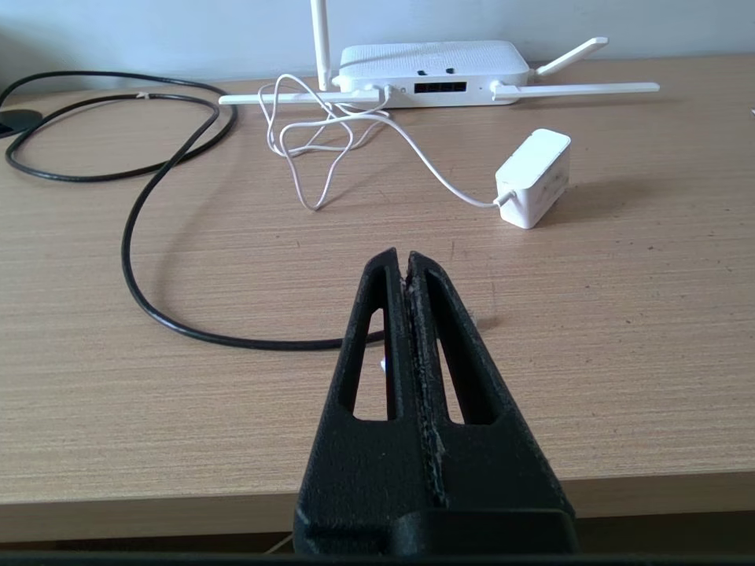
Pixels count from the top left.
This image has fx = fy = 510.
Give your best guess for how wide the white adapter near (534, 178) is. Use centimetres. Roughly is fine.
about 7 cm

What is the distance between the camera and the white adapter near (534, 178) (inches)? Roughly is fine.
about 14 in

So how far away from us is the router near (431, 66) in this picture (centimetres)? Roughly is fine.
about 57 cm

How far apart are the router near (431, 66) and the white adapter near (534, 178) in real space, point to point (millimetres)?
about 286 mm

